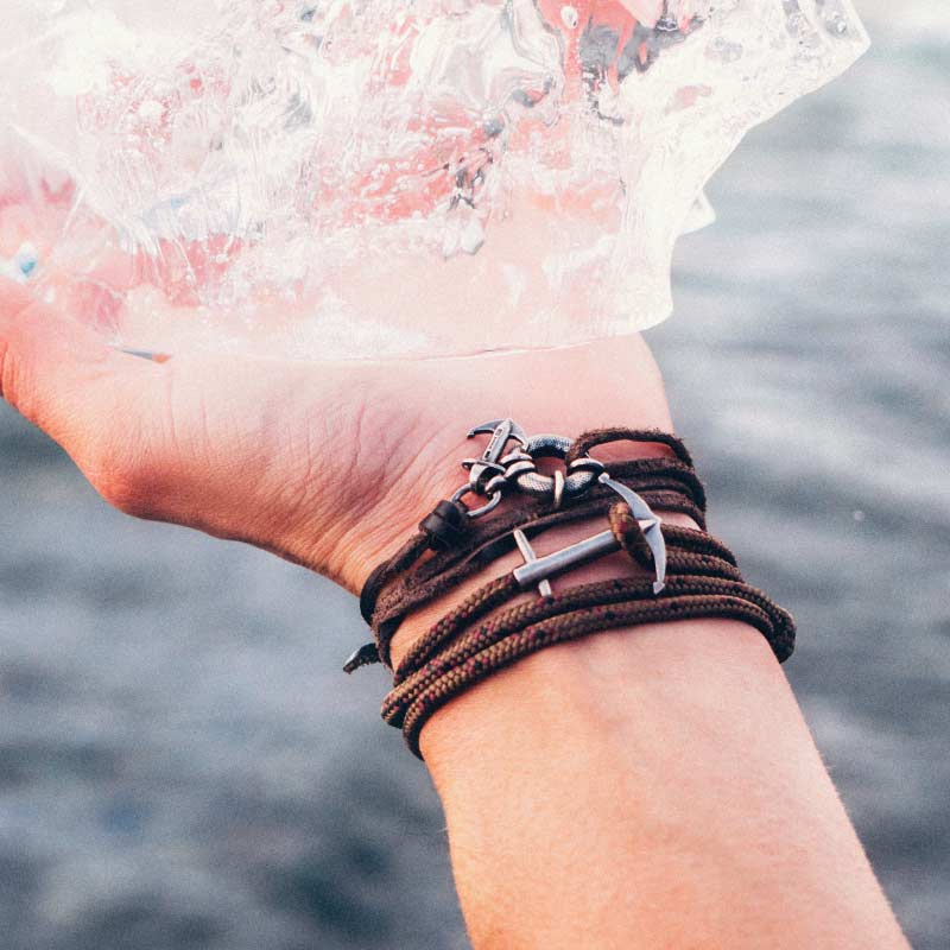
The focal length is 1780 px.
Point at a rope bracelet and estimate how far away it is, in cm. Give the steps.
Position in the image: (568, 608)
Endpoints: (368, 622), (703, 519)
Apparent span = √((703 − 368)² + (622 − 519)²) = 350 px
Actual span ≈ 6.3 cm
Distance = focal length × actual span / apparent span = 1780 × 6.3 / 350 = 32.0 cm
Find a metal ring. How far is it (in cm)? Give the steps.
Position in the image: (546, 481)
Endpoints: (525, 448), (583, 492)
Apparent span = √((583 − 525)² + (492 − 448)²) = 73 px
Actual span ≈ 1.3 cm
Distance = focal length × actual span / apparent span = 1780 × 1.3 / 73 = 31.7 cm
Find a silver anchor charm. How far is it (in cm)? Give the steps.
Position in the image: (593, 546)
Endpoints: (513, 574), (660, 524)
Apparent span = √((660 − 513)² + (574 − 524)²) = 155 px
Actual span ≈ 2.7 cm
Distance = focal length × actual span / apparent span = 1780 × 2.7 / 155 = 31.0 cm
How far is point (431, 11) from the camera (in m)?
0.342
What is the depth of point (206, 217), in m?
0.349
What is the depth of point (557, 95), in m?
0.342
